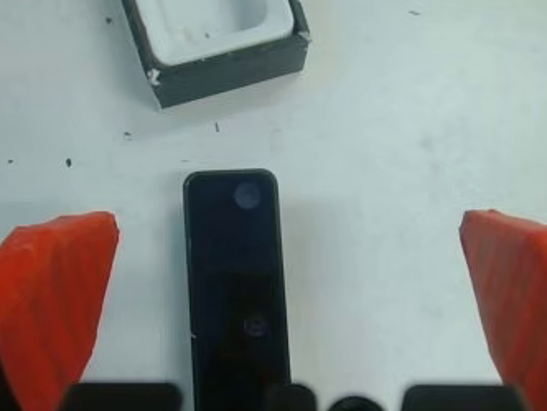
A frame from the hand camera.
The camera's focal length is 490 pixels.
Q: dist pixel (73, 23) to pixel (351, 377)?
(A) 17 millimeters
(B) 139 millimeters
(C) 68 millimeters
(D) 34 millimeters
A: B
Q: At what distance from the camera does pixel (470, 76) appear?
(A) 165 millimeters
(B) 338 millimeters
(C) 80 millimeters
A: A
Q: I want to know how far pixel (73, 106) is from the camera.
(A) 157 millimeters
(B) 302 millimeters
A: A
Q: depth of pixel (154, 365)
(A) 67 millimeters
(B) 144 millimeters
A: B
Q: Measure how far pixel (73, 106) and pixel (470, 76) are from each other.
(A) 388 millimeters
(B) 221 millimeters
(C) 126 millimeters
(D) 682 millimeters
A: C
